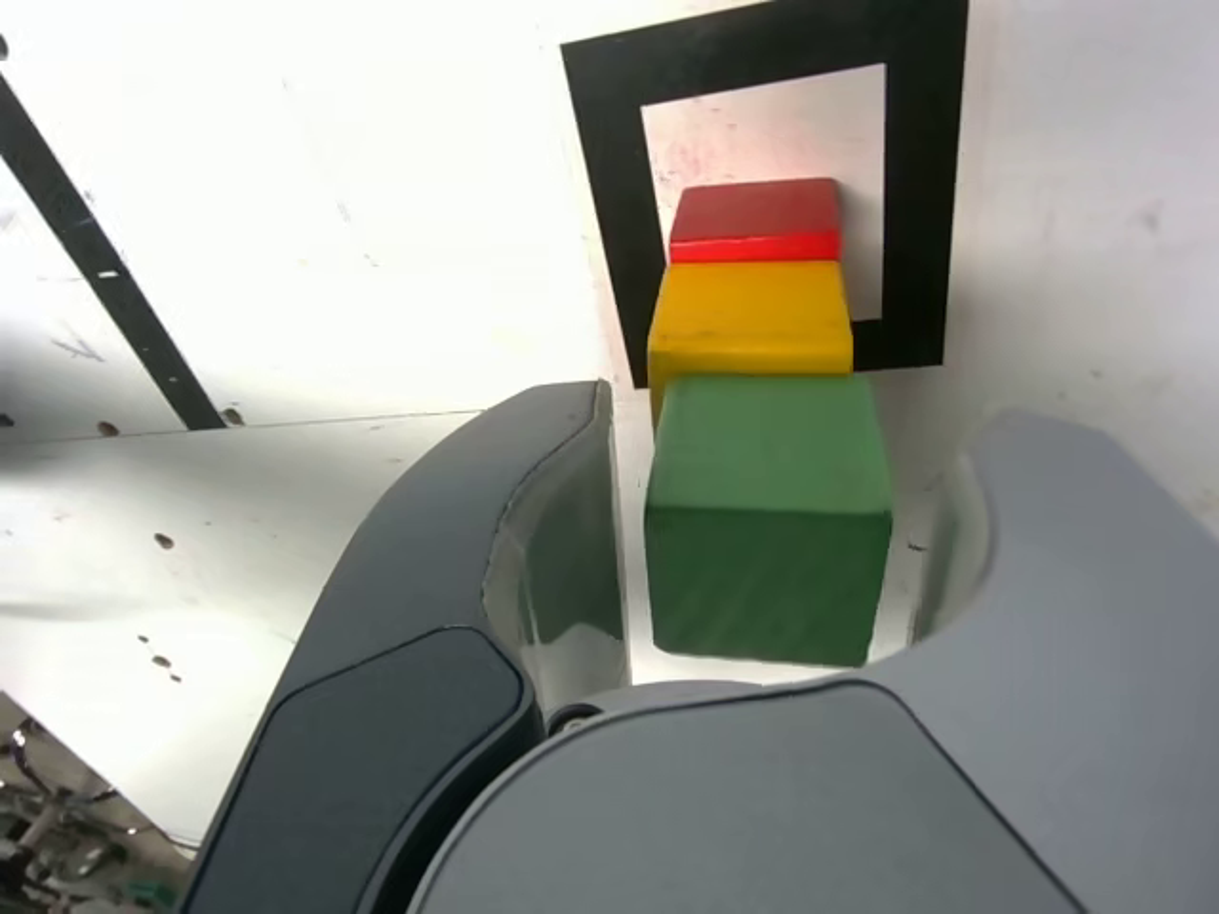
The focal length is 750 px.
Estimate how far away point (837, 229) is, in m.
0.171
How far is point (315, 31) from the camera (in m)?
0.199
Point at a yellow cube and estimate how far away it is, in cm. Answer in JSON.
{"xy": [730, 318], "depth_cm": 15.6}
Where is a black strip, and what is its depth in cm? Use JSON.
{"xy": [166, 376], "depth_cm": 28.7}
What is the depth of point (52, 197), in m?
0.246
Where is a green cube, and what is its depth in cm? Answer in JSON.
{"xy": [768, 522], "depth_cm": 11.8}
